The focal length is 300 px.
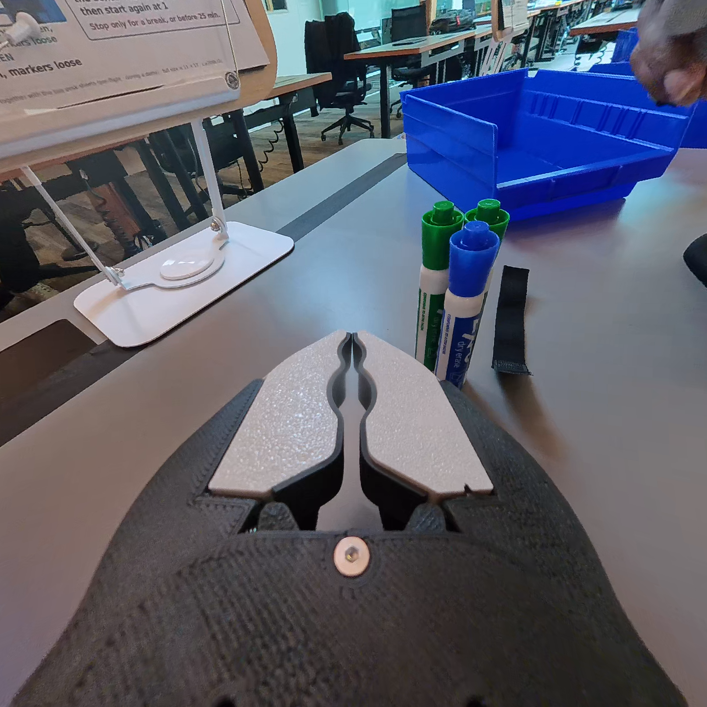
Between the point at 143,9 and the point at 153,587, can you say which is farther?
the point at 143,9

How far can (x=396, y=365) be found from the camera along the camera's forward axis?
0.103 m

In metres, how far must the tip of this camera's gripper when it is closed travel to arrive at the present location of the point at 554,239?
0.302

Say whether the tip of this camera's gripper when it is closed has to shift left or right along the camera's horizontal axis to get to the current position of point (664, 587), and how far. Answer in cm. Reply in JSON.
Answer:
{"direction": "right", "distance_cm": 13.5}

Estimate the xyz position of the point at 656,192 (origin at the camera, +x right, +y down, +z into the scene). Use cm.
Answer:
(37.1, -19.7, 36.3)

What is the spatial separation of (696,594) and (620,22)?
3051 mm

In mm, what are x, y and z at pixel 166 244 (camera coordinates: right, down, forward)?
(-268, -156, 424)

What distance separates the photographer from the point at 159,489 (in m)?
0.064

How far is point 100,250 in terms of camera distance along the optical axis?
87.61 inches

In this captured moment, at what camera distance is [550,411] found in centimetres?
18.9

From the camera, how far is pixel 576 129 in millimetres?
403

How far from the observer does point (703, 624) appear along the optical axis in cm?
12.0

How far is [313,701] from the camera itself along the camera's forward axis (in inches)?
1.44

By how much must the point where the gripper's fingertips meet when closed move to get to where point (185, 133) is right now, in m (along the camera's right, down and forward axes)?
(-0.797, -1.034, 1.262)

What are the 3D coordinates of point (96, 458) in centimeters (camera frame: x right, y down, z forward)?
(-17.5, 7.2, 20.2)

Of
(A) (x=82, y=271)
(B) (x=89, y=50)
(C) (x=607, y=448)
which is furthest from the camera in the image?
(A) (x=82, y=271)

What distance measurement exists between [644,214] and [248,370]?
45.5 centimetres

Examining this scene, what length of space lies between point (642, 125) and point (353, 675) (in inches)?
20.92

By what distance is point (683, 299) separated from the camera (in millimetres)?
240

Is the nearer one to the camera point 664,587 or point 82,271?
point 664,587

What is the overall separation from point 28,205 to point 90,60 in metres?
1.540

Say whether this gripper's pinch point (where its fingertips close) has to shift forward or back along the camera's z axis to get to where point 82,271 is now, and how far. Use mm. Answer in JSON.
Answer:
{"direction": "forward", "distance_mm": 1646}

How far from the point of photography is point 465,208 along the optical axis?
376 mm

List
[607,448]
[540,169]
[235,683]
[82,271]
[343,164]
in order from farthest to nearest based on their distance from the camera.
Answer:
[82,271]
[343,164]
[540,169]
[607,448]
[235,683]

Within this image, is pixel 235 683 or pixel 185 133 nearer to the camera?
pixel 235 683

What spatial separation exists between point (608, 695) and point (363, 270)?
0.316 meters

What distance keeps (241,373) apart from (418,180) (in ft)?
1.399
